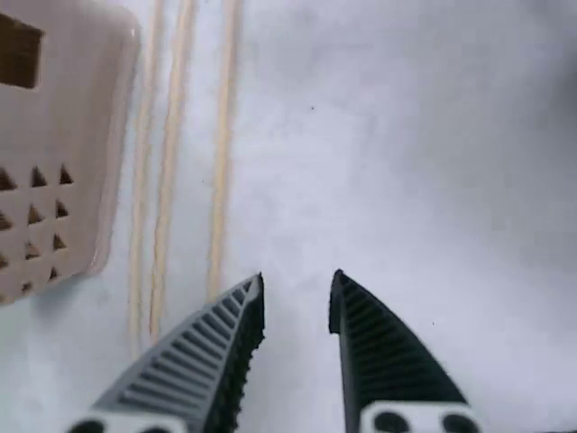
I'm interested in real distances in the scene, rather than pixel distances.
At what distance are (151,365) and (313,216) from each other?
114 millimetres

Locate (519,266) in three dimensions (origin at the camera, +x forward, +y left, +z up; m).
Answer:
(0.181, -0.105, -0.024)

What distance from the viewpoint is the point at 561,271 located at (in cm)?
17.8

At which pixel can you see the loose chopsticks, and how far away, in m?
(168, 180), 0.203 m

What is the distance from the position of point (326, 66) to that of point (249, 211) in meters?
0.07

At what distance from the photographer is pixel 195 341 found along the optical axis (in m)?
0.10

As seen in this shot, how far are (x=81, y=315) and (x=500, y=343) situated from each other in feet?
0.71

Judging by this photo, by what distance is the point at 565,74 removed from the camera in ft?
0.54

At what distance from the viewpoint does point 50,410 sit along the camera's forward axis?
0.824 ft

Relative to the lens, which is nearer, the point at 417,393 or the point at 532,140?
the point at 417,393

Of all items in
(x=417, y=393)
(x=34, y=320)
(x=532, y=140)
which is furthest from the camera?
(x=34, y=320)

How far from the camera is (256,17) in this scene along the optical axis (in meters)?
0.18

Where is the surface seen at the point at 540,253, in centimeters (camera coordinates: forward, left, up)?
(17.8, -11.3, -1.8)

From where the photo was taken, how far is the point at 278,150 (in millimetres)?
191

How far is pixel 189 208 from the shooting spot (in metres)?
0.20

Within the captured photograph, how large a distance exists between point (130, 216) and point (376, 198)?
0.409 ft

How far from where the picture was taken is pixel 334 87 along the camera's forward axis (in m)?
0.18

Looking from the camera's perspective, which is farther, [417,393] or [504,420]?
[504,420]

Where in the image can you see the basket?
(54, 135)
